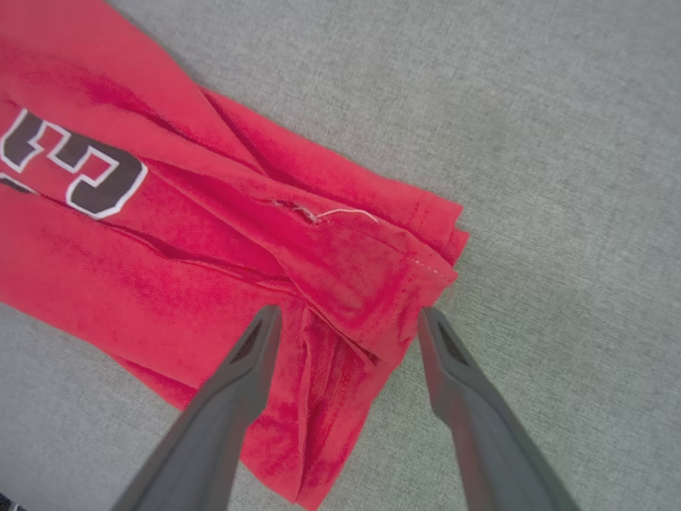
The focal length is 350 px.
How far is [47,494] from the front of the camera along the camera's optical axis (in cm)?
16.9

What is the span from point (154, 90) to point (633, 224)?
0.219 metres

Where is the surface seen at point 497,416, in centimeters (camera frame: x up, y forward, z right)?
(-3.2, 6.8, 3.1)

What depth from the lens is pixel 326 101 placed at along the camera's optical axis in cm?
16.0

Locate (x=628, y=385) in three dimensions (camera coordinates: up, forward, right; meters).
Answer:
(-0.055, 0.144, 0.122)

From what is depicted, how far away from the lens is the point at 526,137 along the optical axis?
0.154 metres

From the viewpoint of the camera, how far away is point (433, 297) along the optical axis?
0.142 meters

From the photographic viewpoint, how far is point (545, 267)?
0.149 metres

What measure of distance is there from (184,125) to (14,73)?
100 millimetres

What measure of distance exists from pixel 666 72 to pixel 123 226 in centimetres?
26.3

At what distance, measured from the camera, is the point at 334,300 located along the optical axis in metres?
0.143

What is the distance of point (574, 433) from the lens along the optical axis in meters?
0.145

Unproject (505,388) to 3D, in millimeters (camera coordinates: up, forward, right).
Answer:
(-57, 148, 70)

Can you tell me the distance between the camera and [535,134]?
6.05 inches

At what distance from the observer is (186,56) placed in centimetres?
16.9

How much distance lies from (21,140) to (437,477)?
251mm

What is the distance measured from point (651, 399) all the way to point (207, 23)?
10.42 inches

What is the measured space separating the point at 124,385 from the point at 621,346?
0.223 m
